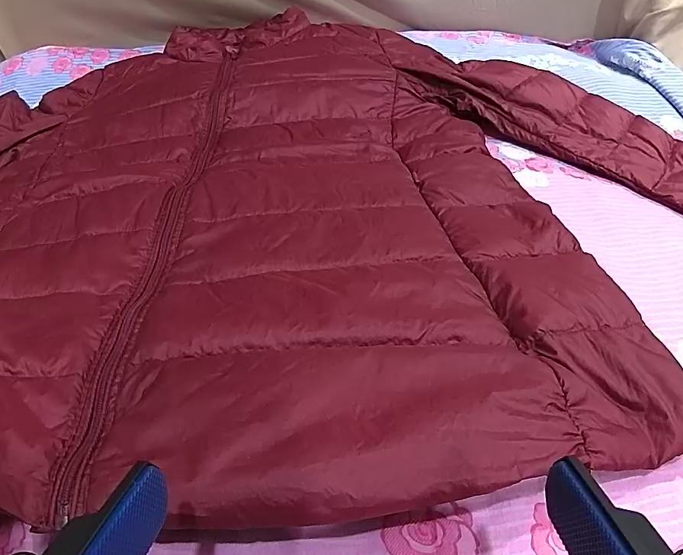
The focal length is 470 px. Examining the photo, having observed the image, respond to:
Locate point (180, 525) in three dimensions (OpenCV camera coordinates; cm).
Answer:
(-5.7, 8.5, 14.0)

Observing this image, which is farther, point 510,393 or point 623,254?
point 623,254

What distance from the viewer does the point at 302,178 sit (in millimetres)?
344

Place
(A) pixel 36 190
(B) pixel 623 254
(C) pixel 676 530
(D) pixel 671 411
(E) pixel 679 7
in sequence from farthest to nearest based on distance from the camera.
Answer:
(E) pixel 679 7 → (A) pixel 36 190 → (B) pixel 623 254 → (D) pixel 671 411 → (C) pixel 676 530

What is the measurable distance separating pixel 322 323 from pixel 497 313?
0.089 meters

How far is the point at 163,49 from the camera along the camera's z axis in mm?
611

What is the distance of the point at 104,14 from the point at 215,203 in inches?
19.65

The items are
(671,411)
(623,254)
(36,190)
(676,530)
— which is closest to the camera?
(676,530)

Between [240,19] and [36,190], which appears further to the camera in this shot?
[240,19]

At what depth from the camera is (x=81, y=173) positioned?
1.268ft

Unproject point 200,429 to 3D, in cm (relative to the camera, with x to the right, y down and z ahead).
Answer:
(-5.4, 5.6, 16.6)

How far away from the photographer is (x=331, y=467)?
148 mm

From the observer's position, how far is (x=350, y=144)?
0.392 metres

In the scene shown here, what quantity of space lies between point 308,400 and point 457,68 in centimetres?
45.3

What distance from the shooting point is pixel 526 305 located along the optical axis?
0.728ft

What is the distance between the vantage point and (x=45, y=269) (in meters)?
0.274

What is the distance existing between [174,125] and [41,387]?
0.333 m

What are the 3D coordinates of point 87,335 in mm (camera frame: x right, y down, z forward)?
(-135, 27, 222)

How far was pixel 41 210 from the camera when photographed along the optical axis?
34.0cm

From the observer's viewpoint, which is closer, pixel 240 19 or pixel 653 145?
pixel 653 145

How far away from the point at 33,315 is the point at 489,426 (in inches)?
9.93

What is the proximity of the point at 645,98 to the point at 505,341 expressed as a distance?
0.497 m

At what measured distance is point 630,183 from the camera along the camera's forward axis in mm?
378
